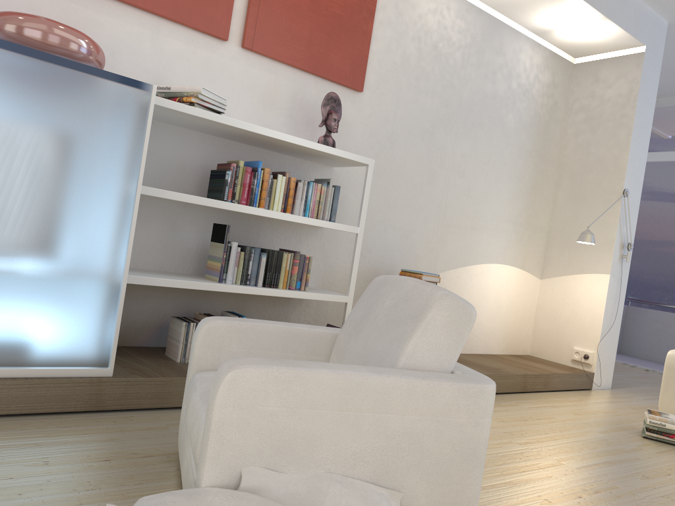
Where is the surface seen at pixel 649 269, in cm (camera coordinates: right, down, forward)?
(597, 31, 1119)

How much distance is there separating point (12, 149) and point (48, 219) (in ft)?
1.05

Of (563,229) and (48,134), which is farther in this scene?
(563,229)

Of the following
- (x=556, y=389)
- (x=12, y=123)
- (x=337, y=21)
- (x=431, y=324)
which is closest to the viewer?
(x=431, y=324)

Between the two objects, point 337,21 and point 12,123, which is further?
point 337,21

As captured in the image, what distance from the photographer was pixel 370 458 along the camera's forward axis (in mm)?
1704

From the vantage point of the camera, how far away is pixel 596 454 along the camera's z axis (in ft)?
10.9

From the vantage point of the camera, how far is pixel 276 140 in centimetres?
348

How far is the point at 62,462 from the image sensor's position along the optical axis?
213cm

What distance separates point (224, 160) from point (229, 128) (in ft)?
1.45

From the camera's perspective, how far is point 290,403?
1622 mm

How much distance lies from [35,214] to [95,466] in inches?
43.1

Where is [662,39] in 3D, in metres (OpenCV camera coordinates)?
(3.11, -2.05, 5.60)

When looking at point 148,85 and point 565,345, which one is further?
point 565,345

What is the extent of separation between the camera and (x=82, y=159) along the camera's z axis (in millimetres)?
2598

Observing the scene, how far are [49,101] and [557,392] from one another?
4.45 m

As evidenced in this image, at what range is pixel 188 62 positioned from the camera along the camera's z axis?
139 inches

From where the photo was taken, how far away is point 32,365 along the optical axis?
8.39 feet

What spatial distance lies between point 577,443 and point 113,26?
11.9 ft

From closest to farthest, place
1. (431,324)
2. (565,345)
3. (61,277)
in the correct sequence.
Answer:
(431,324) < (61,277) < (565,345)

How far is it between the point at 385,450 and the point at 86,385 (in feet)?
5.27

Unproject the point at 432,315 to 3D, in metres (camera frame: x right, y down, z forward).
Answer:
(0.31, 0.20, 1.90)

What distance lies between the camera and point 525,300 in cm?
586
